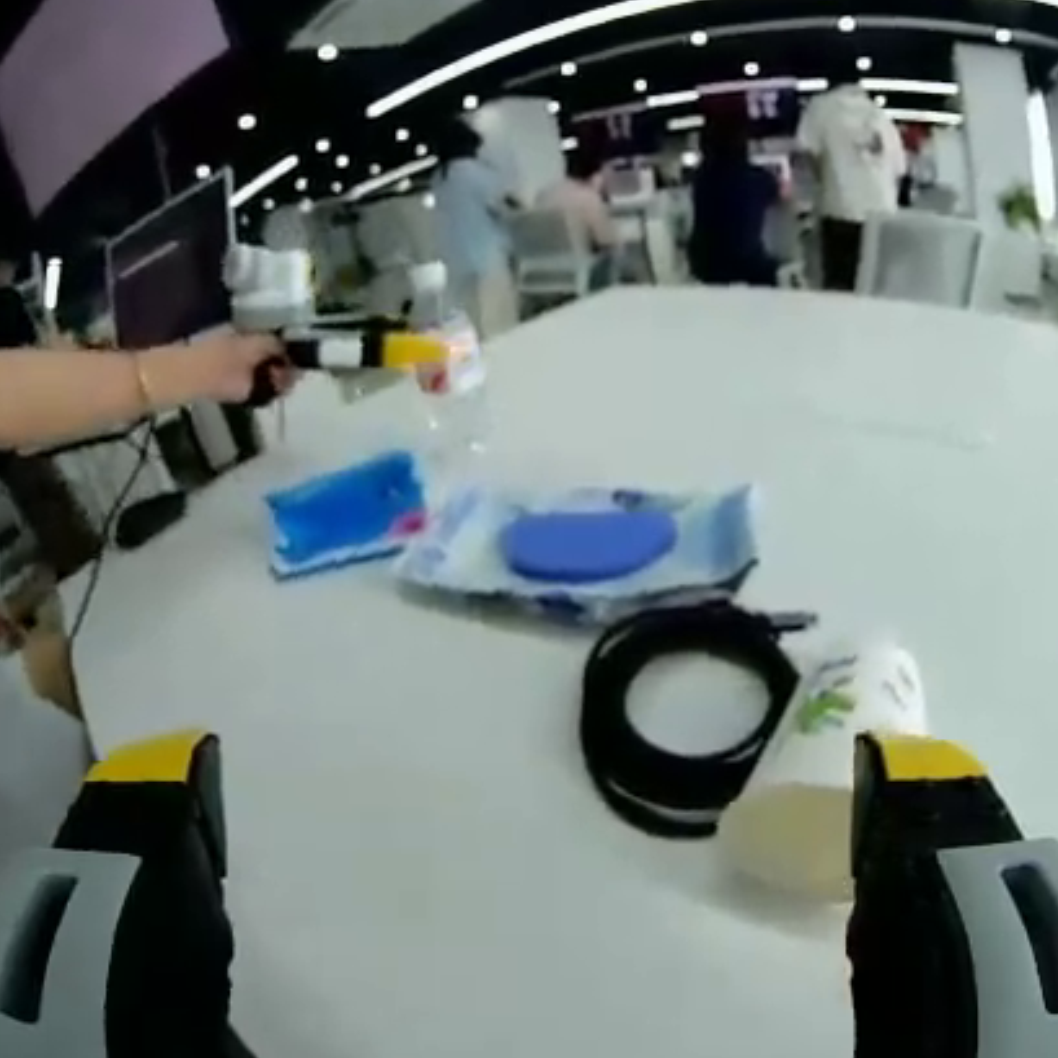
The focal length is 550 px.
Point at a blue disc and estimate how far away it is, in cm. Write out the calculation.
Location: (588, 544)
Edges: (503, 549), (673, 543)
Apparent span = sqrt((673 - 503)**2 + (549 - 543)**2) = 170 px
True span ~ 10.3 cm
Distance from the camera = focal length * true span / apparent span = 550 * 10.3 / 170 = 33.3 cm
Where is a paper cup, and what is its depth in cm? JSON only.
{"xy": [826, 759], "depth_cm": 12.8}
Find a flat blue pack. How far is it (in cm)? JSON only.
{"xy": [342, 513], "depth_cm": 40.3}
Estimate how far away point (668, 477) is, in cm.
40.7
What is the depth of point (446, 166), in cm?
270.2
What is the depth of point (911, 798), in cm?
6.5
